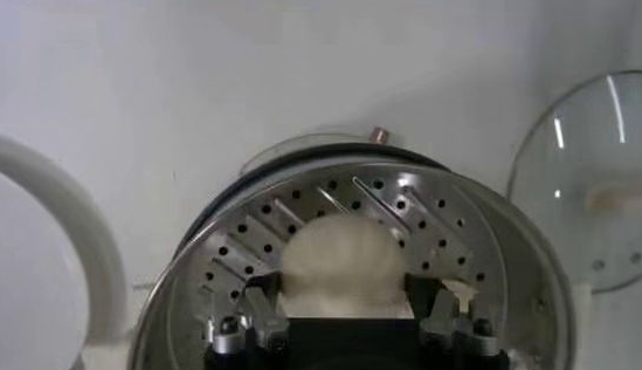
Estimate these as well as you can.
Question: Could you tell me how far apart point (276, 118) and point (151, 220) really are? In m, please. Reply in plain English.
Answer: My estimate is 0.175 metres.

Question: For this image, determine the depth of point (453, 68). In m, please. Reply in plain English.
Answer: The camera is 0.420 metres from point (453, 68).

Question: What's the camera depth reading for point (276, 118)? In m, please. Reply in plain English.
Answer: The depth is 0.409 metres.

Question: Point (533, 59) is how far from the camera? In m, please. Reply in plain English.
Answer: 0.428 metres from the camera.

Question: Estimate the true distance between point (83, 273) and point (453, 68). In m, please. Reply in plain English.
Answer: 0.452 metres or so.

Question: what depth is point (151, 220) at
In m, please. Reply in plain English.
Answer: Maybe 0.417 metres.

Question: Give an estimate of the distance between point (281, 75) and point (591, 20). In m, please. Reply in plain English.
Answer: Approximately 0.353 metres.

